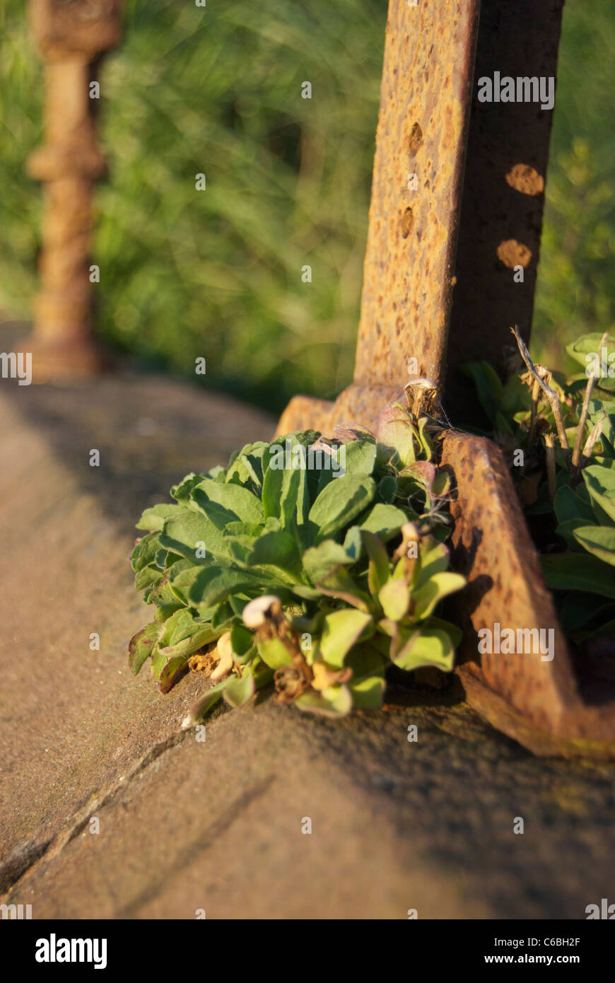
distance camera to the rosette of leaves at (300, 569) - 49.3 centimetres.
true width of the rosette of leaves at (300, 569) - 14.7 centimetres.
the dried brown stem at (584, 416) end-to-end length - 6.9 centimetres.
